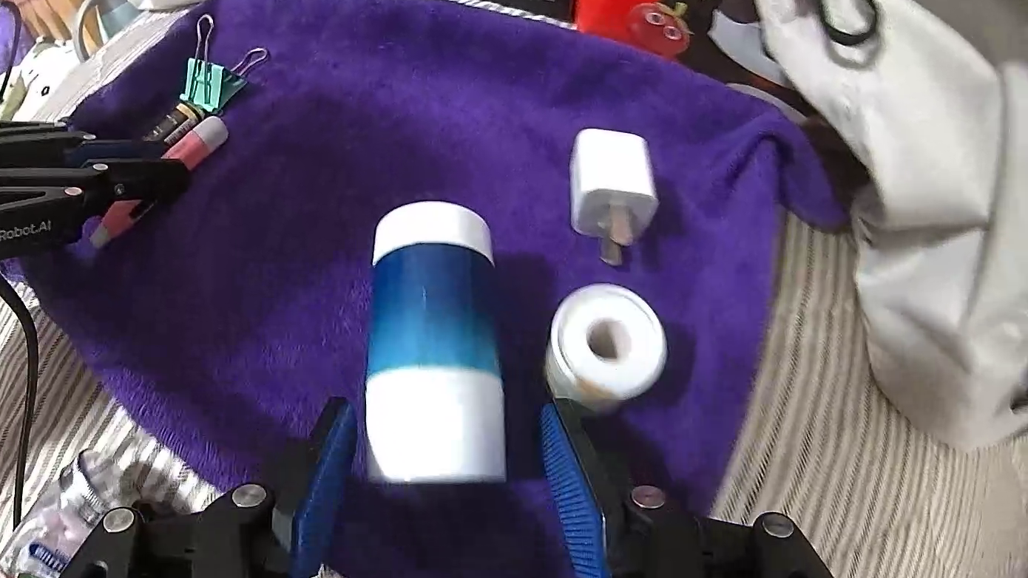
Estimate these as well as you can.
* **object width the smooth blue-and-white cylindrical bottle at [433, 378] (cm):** 3.2
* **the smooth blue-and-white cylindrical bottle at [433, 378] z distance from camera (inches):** 4.1
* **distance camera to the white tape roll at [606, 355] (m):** 0.116
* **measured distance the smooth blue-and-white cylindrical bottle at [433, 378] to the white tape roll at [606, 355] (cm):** 4.7
